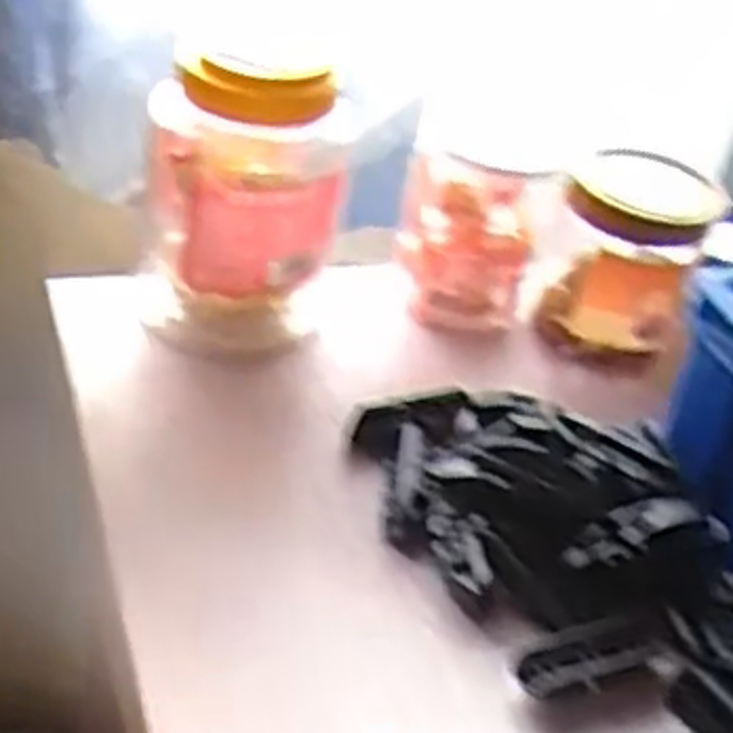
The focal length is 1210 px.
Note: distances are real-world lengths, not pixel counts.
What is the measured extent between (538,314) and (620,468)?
0.20 m

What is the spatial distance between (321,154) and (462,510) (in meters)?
0.21

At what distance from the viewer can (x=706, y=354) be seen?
0.59 m

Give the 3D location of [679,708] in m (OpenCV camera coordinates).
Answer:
(0.132, 0.146, 0.536)

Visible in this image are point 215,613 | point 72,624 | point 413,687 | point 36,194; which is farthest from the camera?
point 72,624

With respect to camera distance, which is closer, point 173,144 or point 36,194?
point 173,144

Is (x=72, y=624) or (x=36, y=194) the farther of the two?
(x=72, y=624)

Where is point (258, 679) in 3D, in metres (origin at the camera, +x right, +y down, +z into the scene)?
(-0.053, 0.151, 0.582)

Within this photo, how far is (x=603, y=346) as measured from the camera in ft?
2.40

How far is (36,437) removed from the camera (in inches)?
44.86

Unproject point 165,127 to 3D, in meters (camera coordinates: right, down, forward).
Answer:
(-0.107, -0.128, 0.635)

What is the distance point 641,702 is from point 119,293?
36.8 cm

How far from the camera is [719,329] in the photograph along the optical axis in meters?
0.58

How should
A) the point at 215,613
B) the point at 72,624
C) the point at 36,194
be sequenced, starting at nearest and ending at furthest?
the point at 215,613
the point at 36,194
the point at 72,624

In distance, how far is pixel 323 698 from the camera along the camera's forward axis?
0.55m

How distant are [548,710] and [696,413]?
16.6 centimetres

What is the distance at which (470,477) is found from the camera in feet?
1.93

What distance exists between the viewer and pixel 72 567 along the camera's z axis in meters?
1.21

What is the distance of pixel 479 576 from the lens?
556mm

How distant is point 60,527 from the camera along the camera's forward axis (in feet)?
3.89

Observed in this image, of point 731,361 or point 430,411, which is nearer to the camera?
point 731,361

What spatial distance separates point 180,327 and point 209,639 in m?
0.18

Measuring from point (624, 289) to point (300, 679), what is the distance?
1.008 feet
